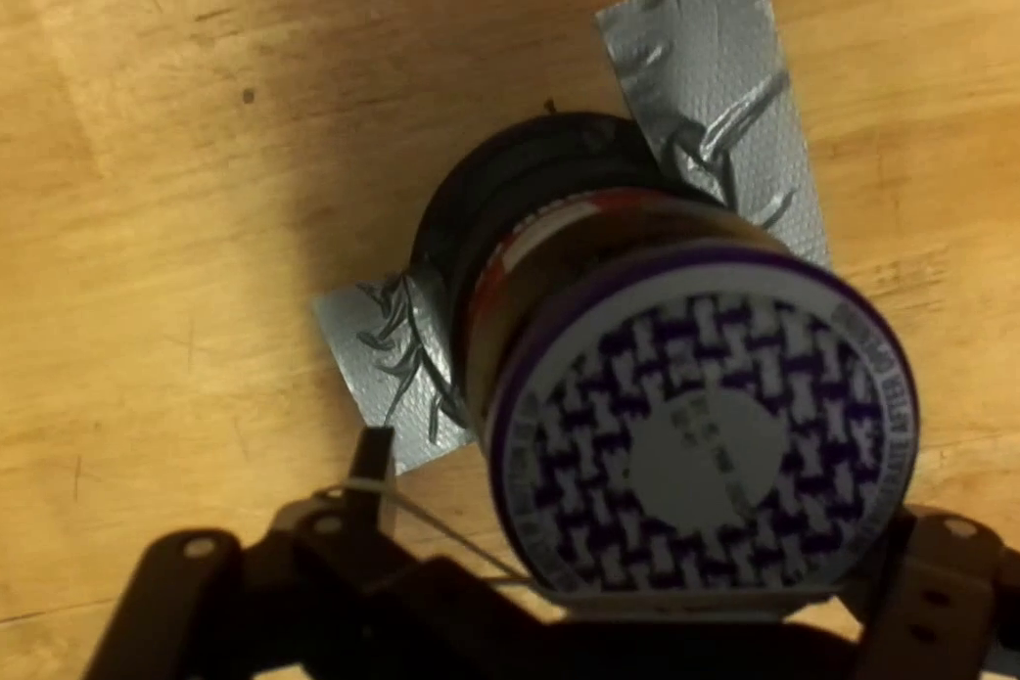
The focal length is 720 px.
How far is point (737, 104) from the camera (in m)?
0.215
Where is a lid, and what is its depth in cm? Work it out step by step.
Position in the image: (704, 422)
Edges: (486, 421), (918, 411)
Size in pixels = √((918 − 486)² + (421 − 411)²) = 432 px
True size ≈ 6.2 cm
Depth = focal length × true size ÷ size in pixels = 720 × 6.2 ÷ 432 = 10.3 cm
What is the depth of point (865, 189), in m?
0.224
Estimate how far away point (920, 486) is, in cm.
25.7
